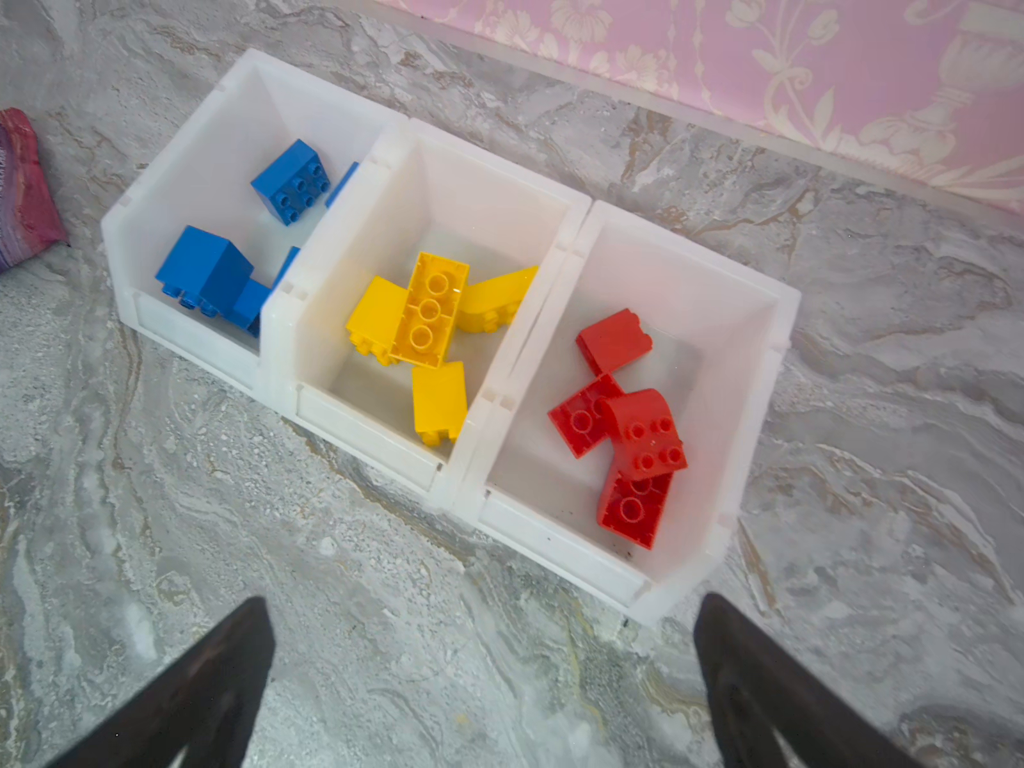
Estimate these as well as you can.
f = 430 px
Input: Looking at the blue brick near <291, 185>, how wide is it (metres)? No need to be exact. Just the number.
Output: 0.05
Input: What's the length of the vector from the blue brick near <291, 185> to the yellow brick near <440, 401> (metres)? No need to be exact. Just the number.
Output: 0.19
